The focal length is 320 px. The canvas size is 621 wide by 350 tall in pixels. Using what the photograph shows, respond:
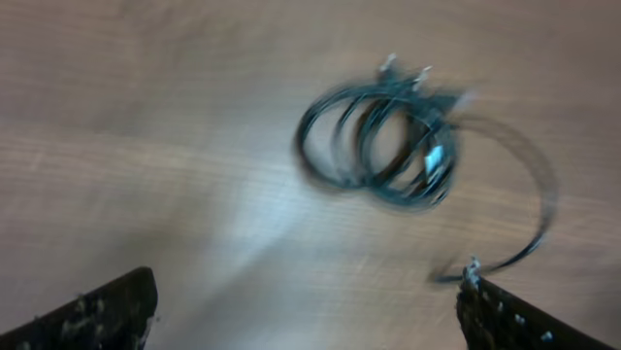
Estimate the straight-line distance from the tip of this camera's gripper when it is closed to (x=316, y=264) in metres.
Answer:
0.19

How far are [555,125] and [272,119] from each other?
343 mm

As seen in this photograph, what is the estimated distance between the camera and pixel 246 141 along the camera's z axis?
27.6 centimetres

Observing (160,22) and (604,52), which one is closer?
(160,22)

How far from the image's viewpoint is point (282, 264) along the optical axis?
0.27 m

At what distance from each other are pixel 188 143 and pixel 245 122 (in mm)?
51

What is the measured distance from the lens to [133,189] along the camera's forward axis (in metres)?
0.25

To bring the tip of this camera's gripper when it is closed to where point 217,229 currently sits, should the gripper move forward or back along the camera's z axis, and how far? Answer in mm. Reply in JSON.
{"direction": "forward", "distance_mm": 164}

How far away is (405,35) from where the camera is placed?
1.102ft

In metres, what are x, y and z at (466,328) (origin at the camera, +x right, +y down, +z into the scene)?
(0.045, 0.044, 0.090)

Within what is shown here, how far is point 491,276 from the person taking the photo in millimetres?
324

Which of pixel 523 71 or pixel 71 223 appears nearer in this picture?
pixel 71 223

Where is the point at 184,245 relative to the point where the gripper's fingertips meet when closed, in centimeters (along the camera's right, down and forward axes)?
(-10.0, 2.2, 15.6)

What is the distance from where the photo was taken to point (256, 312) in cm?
25.9

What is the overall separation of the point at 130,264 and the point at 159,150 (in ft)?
0.30

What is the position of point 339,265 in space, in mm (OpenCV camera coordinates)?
(25, 81, 282)

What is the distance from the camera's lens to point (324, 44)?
309 millimetres

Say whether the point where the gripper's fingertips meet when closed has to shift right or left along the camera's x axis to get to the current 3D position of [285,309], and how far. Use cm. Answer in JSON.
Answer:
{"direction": "left", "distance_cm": 2.1}

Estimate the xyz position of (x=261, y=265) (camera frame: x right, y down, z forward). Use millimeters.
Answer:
(-42, 76, 265)

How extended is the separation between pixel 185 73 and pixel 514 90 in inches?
14.18

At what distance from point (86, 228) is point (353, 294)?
0.22 m

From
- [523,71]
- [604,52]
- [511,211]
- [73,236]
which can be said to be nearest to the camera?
[73,236]

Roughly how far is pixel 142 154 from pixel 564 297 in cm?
45.2

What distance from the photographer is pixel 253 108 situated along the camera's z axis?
0.923 feet

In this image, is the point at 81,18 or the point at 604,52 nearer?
the point at 81,18

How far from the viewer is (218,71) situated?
27.8cm

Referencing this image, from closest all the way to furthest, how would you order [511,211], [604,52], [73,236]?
[73,236] < [511,211] < [604,52]
